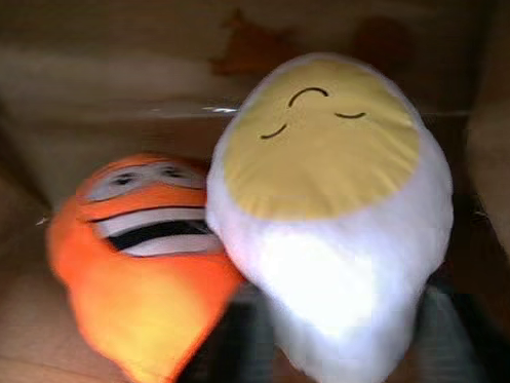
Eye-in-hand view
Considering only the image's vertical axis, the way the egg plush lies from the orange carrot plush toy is up.
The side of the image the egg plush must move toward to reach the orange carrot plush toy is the left.
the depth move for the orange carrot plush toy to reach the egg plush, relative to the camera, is closer
